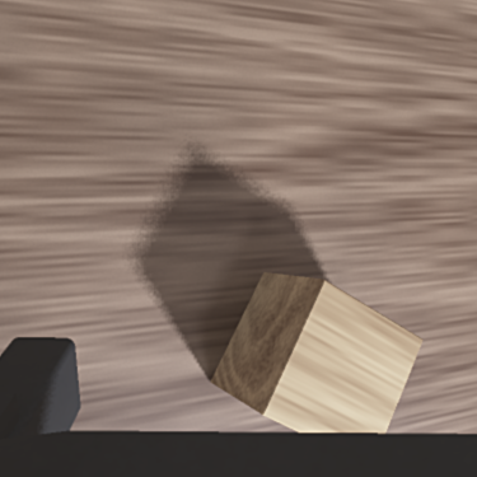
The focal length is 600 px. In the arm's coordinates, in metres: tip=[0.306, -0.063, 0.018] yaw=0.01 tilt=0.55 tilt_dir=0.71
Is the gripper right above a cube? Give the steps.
Cube: at (317, 358)
Going straight down, the gripper lands at: (157, 312)
Offset right in the image ≈ 0.043 m
Offset up in the image ≈ -0.011 m
Image right, in the arm's axes = (cos(yaw), sin(yaw)) = (cos(0.01), sin(0.01)) = (1.000, 0.010)
Image up, in the arm's axes = (-sin(yaw), cos(yaw)) = (-0.010, 1.000)
Move = offset right · image right + offset up · image up = 0.043 · (1.000, 0.010) + (-0.011) · (-0.010, 1.000) = (0.043, -0.011) m
Goal = tip + move = (0.306, -0.063) + (0.043, -0.011) = (0.349, -0.074) m
Length of the move = √(0.043² + (-0.011)²) = 0.044 m
Lined up (within 0.02 m)? 0.044 ≥ 0.02, so no
